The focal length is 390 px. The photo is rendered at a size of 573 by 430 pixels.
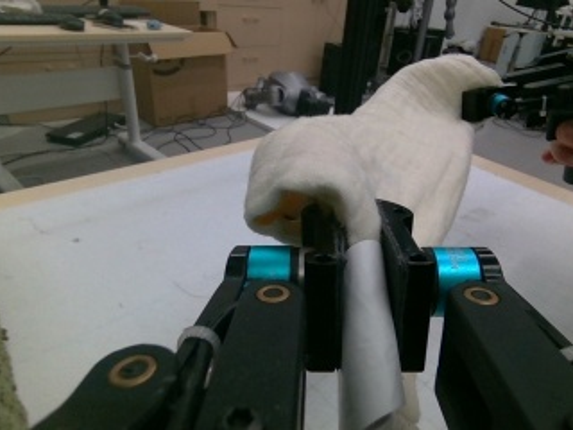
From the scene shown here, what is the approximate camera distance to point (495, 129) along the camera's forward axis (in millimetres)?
2963

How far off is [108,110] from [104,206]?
7.096ft

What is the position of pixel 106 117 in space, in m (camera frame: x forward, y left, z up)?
(2.282, 1.017, 0.556)

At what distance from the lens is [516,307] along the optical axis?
2.53 inches

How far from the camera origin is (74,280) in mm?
319

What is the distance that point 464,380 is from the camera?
2.65 inches

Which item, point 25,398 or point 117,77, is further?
point 117,77

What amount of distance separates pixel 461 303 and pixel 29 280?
1.124 feet

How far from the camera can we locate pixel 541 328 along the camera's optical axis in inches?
2.44

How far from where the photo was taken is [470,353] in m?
0.06

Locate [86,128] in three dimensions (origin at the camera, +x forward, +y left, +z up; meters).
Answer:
(2.192, 1.081, 0.474)

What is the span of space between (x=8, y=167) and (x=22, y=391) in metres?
2.00

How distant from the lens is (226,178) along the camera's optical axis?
1.601ft

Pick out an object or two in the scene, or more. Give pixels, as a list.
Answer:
- towel (400, 153)

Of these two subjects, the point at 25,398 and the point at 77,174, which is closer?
the point at 25,398

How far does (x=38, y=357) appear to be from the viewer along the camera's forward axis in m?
0.26

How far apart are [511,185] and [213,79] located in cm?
228.3

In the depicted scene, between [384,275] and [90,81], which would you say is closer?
[384,275]
